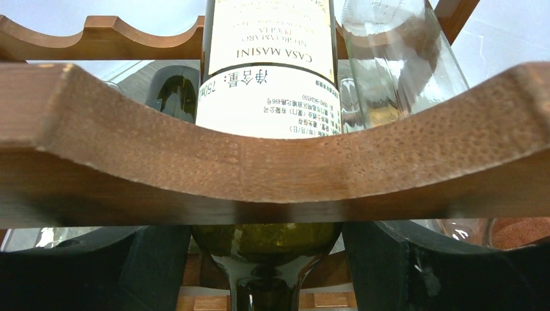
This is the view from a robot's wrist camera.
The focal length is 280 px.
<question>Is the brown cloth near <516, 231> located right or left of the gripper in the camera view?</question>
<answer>Right</answer>
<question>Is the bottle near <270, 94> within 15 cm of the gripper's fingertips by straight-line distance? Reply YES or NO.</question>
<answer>YES</answer>
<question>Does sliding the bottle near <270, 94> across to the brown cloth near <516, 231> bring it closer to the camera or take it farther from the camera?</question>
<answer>Farther</answer>
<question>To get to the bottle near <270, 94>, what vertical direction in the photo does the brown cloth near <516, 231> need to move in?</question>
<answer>Up</answer>
